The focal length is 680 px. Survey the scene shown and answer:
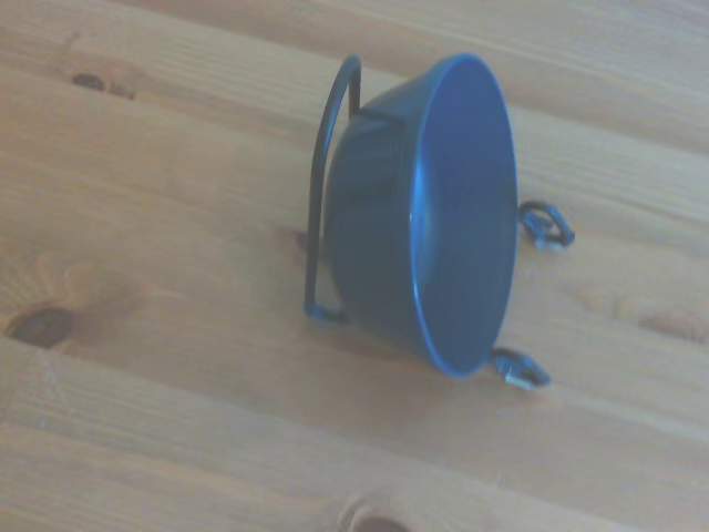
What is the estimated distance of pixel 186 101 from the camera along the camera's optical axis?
376mm

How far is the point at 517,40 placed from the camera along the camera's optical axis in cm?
40.2

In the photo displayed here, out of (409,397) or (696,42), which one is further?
(696,42)

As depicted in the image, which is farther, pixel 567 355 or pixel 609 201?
pixel 609 201

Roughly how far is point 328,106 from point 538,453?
0.194 metres

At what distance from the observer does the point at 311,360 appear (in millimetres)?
331

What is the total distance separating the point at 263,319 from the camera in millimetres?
336

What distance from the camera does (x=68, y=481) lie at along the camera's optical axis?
306 mm

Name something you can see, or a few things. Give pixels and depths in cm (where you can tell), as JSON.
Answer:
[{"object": "wire stand", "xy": [317, 183]}, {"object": "bowl", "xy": [427, 216], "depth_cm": 35.5}]

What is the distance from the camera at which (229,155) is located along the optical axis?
366 mm

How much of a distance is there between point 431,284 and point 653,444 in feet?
0.422

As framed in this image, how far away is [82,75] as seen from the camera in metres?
0.378

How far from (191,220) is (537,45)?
0.734 feet

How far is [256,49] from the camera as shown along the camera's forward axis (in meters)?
0.390

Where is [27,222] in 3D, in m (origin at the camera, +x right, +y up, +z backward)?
(-0.164, 0.024, -0.348)

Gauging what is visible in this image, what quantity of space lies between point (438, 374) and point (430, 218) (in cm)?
8.1

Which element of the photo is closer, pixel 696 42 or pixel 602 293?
pixel 602 293

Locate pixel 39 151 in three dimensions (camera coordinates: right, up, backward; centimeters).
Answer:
(-16.4, 6.2, -36.1)
